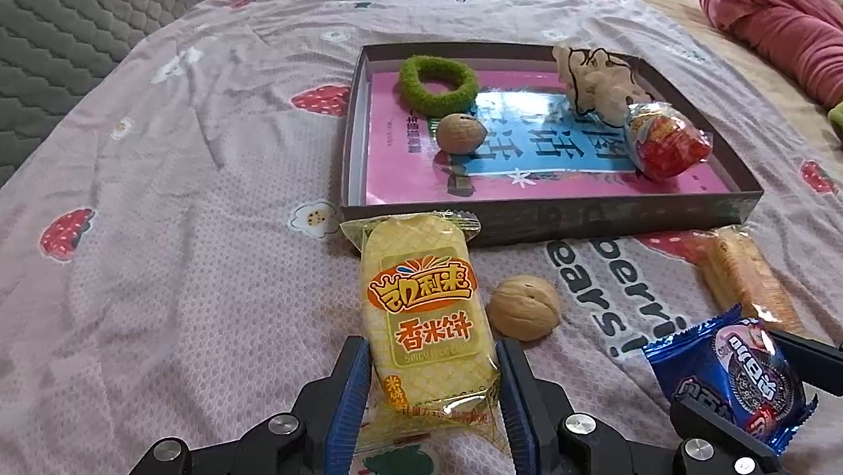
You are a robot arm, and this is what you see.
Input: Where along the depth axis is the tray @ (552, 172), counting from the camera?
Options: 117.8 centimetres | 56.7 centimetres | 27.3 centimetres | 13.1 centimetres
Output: 27.3 centimetres
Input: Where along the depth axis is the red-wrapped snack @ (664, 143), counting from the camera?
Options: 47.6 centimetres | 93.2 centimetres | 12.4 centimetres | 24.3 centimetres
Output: 24.3 centimetres
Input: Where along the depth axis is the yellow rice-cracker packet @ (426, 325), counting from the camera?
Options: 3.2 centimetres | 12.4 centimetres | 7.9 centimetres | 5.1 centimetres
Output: 12.4 centimetres
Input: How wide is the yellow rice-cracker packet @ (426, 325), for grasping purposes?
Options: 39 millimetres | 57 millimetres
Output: 39 millimetres
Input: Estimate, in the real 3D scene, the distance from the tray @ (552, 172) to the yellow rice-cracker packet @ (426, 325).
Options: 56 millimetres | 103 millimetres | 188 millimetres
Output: 188 millimetres
